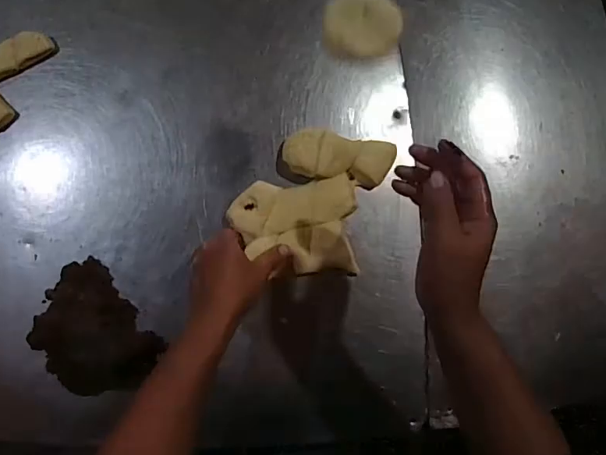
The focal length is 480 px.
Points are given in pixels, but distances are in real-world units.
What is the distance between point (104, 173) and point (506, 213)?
0.522m

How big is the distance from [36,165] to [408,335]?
0.530m

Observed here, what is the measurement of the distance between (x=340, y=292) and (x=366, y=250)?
0.202ft

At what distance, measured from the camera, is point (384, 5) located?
359 millimetres

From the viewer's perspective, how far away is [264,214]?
549 mm

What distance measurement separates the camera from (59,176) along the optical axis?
1.834 ft

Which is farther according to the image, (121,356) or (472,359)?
(121,356)

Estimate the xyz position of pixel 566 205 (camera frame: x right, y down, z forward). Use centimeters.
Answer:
(37.9, -3.9, 61.4)

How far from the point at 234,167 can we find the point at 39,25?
0.371m

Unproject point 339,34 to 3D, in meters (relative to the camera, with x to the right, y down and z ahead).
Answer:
(0.031, -0.154, 0.360)

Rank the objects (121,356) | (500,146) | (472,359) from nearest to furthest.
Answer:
1. (472,359)
2. (121,356)
3. (500,146)

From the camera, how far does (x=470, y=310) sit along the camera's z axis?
369mm

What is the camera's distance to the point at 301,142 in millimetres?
577

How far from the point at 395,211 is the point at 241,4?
1.140 feet

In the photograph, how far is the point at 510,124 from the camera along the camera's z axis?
0.606 m

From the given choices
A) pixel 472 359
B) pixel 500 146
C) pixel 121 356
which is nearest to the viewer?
pixel 472 359

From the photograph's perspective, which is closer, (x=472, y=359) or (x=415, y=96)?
(x=472, y=359)

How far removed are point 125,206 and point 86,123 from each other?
0.421 ft

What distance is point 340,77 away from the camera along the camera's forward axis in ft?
1.982

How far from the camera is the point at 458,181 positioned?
36.6cm

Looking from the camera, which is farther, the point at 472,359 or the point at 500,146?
the point at 500,146

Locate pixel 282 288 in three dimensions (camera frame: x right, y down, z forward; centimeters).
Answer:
(-2.4, 7.0, 54.8)

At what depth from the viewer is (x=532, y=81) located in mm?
614
